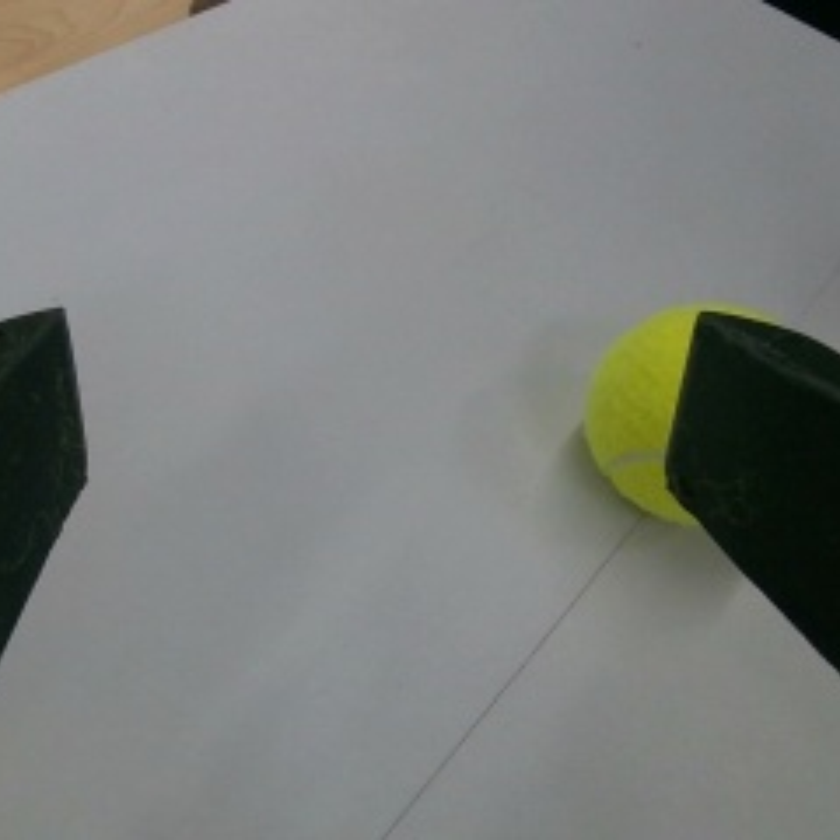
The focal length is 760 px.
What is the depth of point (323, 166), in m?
0.32
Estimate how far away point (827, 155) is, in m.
0.38
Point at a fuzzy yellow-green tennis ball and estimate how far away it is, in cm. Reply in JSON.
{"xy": [642, 369], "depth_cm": 21.5}
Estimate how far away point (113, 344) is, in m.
0.26
